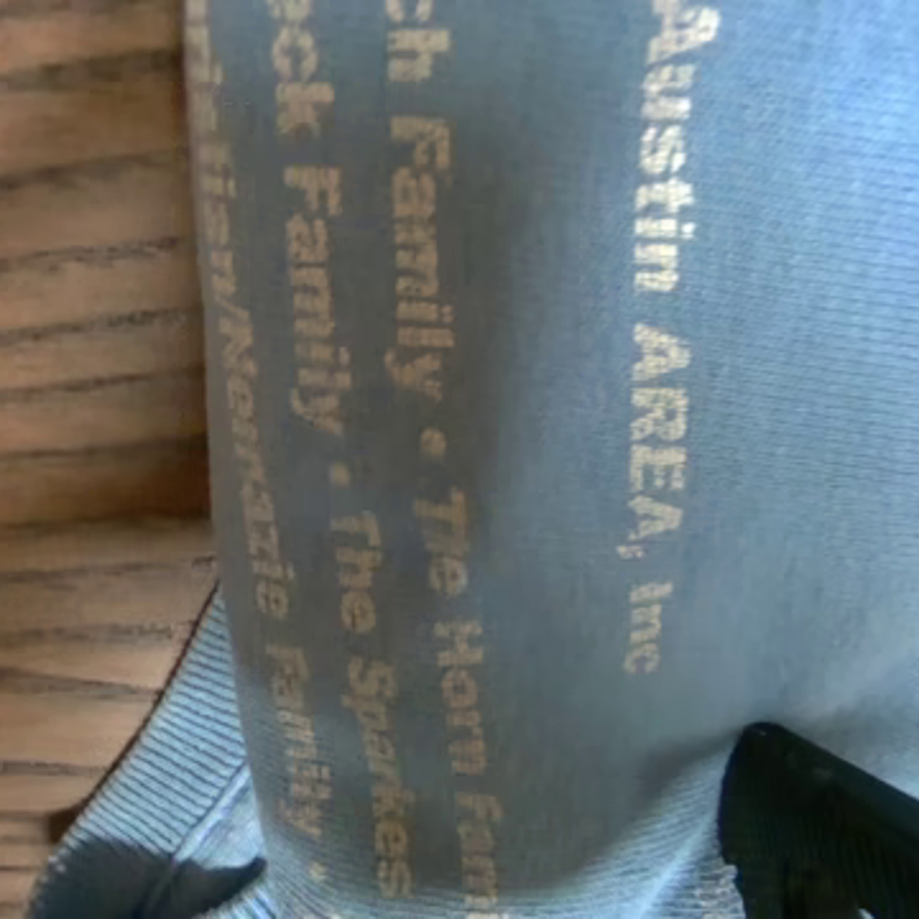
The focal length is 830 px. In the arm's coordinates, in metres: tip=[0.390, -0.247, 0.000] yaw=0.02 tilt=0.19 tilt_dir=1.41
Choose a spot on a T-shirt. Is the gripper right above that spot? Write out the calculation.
T-shirt: at (677, 266)
Going straight down, the gripper lands at: (329, 754)
Error right in the picture ≈ 0.032 m
Error up in the picture ≈ 0.055 m
Picture right, in the arm's axes = (cos(yaw), sin(yaw)) = (cos(0.02), sin(0.02)) = (1.000, 0.020)
Picture up, in the arm's axes = (-sin(yaw), cos(yaw)) = (-0.020, 1.000)
Move = error right · picture right + error up · picture up = 0.032 · (1.000, 0.020) + 0.055 · (-0.020, 1.000) = (0.031, 0.056) m
Target = tip + move = (0.390, -0.247) + (0.031, 0.056) = (0.421, -0.191) m
Length of the move = √(0.031² + 0.056²) = 0.064 m
Lined up (within 0.02 m)? 0.064 ≥ 0.02, so no
